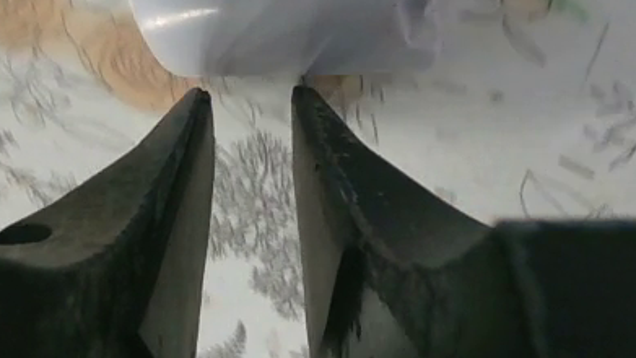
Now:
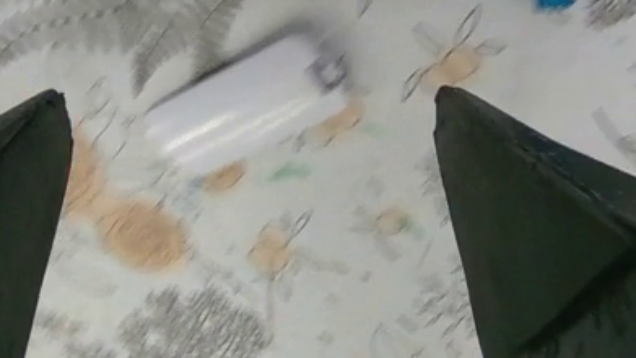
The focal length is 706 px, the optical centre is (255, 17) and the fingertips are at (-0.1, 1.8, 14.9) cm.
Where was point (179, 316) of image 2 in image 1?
[228, 171]
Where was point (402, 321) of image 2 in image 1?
[563, 160]
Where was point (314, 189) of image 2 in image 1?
out of view
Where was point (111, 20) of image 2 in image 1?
out of view
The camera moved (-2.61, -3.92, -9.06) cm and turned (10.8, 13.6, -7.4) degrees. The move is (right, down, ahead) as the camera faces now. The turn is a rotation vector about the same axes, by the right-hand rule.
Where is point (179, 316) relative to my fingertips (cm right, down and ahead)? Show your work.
Same point in image 1: (228, 171)
Lens distortion: small
With the camera's turn undone = (228, 171) rotated by (-10.8, -13.6, 7.4) degrees = (16, 312)
Shift in x = 16 - 179 = -163 px
Pixels from centre = 16 - 255 = -239 px
Depth = (focal length * move right - pixels from centre * move ahead) / shift = (706 * (-2.61) - (-239) * (-9.06)) / (-163) = (-1842.66 - 2165.34) / (-163) = -4008 / (-163) = 24.6 cm
Right of the camera = (x - centre x) * depth / focal length = (179 - 255) * 24.6 / 706 = -2.6 cm
Down from the camera = (y - centre y) * depth / focal length = (316 - 17) * 24.6 / 706 = 10.4 cm
Offset = (right, down, depth) - fingertips = (-2.6, 10.4, 24.6) - (-0.1, 1.8, 14.9) = (-2.5, 8.6, 9.7) cm
Would the fingertips close on that exact spot? no
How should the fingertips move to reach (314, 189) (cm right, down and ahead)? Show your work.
Same point in image 1: out of view, so can't triangulate
Estimated depth: about 21.8 cm
Right of the camera = (x - centre x) * depth / focal length = (314 - 255) * 21.8 / 706 = 1.8 cm
Down from the camera = (y - centre y) * depth / focal length = (189 - 17) * 21.8 / 706 = 5.3 cm
Offset = (right, down, depth) - fingertips = (1.8, 5.3, 21.8) - (-0.1, 1.8, 14.9) = (1.9, 3.5, 6.9) cm
Would the fingertips close on that exact spot? no
